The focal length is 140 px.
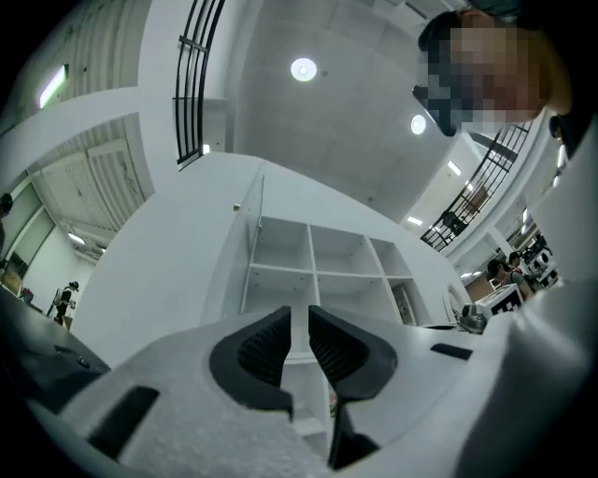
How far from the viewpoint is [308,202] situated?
1.476 meters

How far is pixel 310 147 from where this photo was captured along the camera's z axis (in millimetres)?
3898

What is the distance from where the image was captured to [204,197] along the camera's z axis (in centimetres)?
108.2

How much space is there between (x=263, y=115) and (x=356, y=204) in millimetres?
3742

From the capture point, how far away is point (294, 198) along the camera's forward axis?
1454 mm

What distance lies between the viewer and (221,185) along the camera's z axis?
128.5 cm

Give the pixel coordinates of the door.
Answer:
(255, 230)

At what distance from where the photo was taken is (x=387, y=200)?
5.025 meters

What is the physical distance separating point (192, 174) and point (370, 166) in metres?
4.986

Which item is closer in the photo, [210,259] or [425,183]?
[210,259]

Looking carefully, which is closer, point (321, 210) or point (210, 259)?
point (210, 259)

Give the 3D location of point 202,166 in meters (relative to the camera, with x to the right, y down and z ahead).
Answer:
(-1.251, -0.928, 1.496)

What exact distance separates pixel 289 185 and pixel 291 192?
0.584ft

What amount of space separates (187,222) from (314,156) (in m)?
4.285

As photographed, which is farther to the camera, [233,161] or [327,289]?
[233,161]

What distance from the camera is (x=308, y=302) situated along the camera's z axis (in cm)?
59.6

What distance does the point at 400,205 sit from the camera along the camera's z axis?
475.2 centimetres

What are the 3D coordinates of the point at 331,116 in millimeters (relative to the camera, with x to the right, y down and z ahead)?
(908, -3469, 3205)
